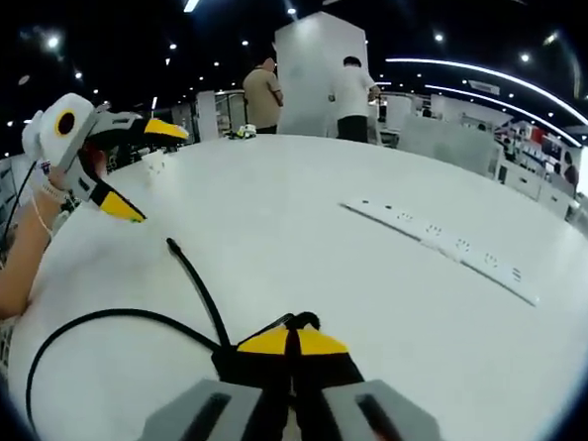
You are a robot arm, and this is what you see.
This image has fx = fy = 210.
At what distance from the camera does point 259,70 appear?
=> Roughly 181.8 centimeters.
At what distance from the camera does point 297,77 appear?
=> Roughly 255.0 centimeters.
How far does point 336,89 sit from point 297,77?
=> Roughly 103.4 centimeters.
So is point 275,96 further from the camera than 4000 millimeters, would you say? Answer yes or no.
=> No.
